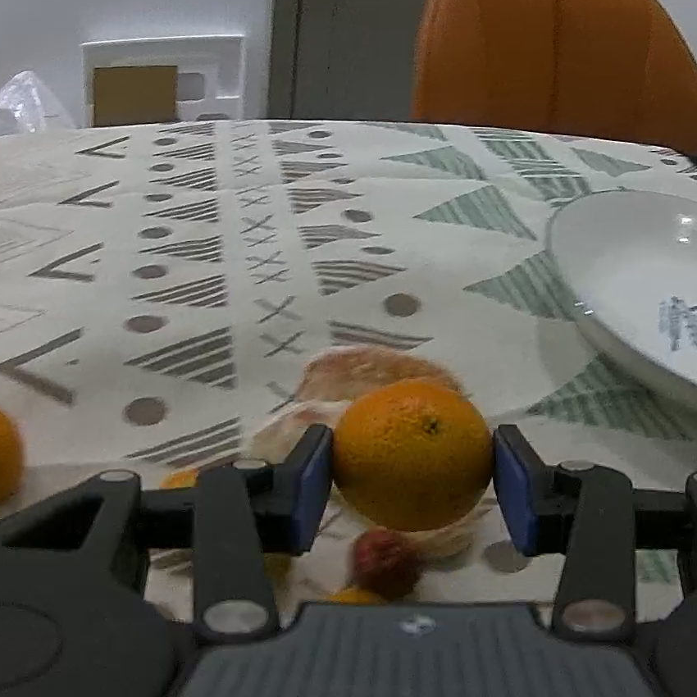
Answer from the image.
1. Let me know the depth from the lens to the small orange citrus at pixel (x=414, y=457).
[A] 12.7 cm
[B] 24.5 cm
[A] 12.7 cm
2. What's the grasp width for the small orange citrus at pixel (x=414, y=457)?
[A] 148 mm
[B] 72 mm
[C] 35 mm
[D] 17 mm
[C] 35 mm
